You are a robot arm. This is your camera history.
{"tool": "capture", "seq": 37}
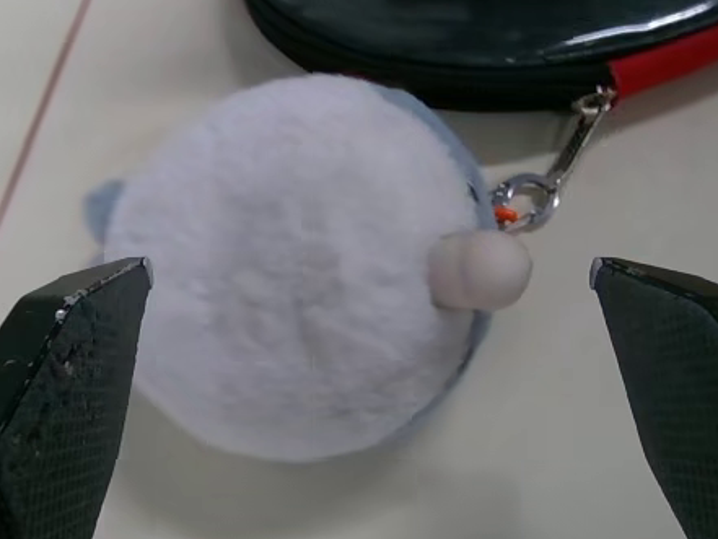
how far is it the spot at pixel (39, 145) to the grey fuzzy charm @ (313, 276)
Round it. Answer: about 0.13 meters
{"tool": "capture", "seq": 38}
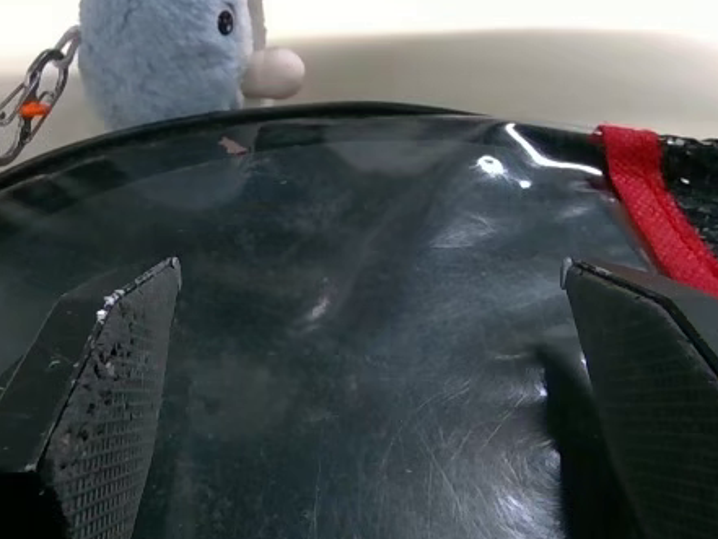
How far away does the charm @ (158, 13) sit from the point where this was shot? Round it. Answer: about 0.15 meters
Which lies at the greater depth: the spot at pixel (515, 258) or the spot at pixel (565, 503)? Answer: the spot at pixel (515, 258)
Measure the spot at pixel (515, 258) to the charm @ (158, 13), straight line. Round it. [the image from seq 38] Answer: about 0.10 meters
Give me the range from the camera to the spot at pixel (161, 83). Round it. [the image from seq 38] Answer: about 0.16 meters
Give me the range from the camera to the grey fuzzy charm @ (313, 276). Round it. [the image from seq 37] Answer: about 0.12 meters
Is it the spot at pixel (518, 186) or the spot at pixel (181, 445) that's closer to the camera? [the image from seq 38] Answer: the spot at pixel (181, 445)
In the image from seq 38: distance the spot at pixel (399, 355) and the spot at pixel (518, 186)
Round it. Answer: about 0.06 meters
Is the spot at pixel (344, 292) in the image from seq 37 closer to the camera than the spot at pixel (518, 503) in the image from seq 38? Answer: no
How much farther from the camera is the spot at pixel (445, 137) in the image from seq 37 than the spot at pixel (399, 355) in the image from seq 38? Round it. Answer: 0.03 meters
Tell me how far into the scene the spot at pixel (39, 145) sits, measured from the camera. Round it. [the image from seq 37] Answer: about 0.20 meters
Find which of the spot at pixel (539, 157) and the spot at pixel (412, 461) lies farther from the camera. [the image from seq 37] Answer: the spot at pixel (539, 157)
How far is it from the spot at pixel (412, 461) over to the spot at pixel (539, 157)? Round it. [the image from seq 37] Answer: about 0.09 meters
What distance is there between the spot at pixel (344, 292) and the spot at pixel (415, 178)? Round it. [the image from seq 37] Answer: about 0.03 meters
